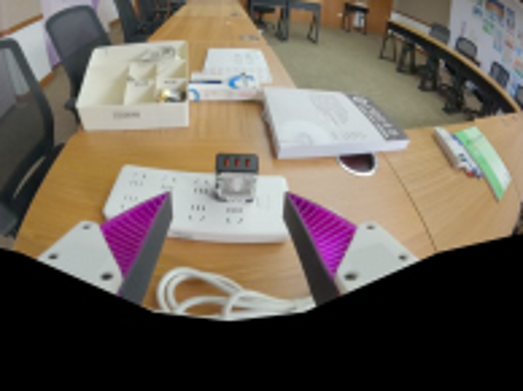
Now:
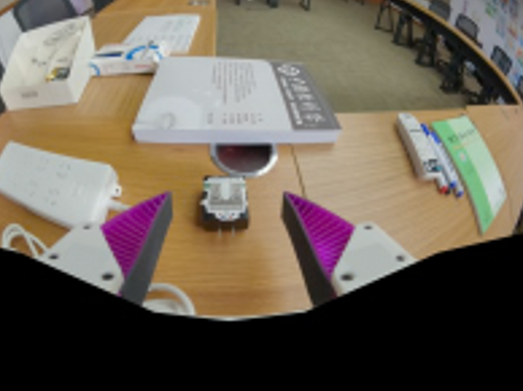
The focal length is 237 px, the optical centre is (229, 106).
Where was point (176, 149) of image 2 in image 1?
[313, 161]
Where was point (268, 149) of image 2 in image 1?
[370, 156]
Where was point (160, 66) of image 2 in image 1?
[266, 94]
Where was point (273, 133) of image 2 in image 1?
[375, 144]
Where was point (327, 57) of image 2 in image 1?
[340, 89]
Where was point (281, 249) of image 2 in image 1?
[402, 215]
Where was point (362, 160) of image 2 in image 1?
[422, 159]
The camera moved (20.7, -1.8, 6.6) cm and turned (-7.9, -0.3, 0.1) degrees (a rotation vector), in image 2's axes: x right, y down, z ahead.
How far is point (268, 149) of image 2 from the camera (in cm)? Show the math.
Match in image 1: (370, 156)
Lens distortion: too large to triangulate
Depth by eye ≈ 30.4 cm
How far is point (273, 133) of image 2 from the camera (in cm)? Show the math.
Match in image 1: (375, 144)
Lens distortion: too large to triangulate
Depth by eye ≈ 30.1 cm
